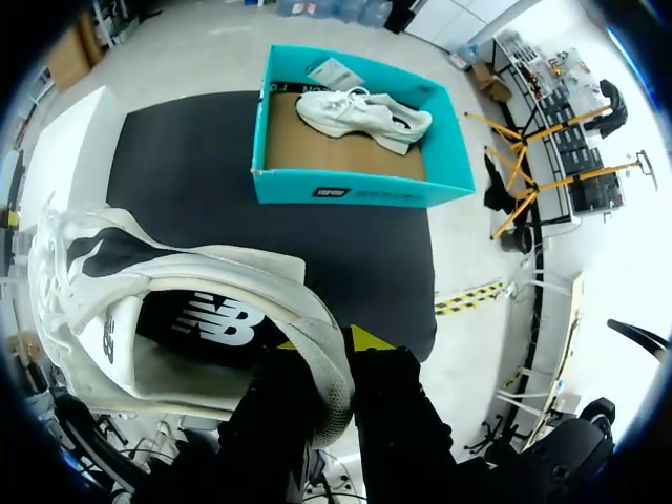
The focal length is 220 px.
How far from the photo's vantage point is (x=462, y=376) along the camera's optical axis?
149.8cm

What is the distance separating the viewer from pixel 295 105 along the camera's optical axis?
1.300 feet

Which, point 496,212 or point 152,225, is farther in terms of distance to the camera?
point 496,212

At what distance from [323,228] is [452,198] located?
0.918 ft

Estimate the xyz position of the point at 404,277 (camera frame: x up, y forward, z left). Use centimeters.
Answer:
(-7.0, 48.9, -15.6)

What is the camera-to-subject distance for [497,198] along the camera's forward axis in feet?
5.418

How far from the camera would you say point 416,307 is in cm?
49.4

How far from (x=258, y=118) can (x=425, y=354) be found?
24.46 inches

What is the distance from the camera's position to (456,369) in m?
1.476

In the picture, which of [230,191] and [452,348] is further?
[452,348]

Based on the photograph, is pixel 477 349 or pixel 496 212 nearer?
pixel 477 349

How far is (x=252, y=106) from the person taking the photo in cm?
41.0

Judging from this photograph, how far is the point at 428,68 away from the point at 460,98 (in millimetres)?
469

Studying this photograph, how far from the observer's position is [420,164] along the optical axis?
20.12 inches

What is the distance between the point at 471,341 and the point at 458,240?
35.24 inches

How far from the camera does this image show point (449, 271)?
58.29 inches

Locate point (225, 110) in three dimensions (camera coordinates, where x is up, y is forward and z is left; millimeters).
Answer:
(311, 391, 253)

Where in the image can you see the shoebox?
(347, 190)

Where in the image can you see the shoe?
(179, 272)
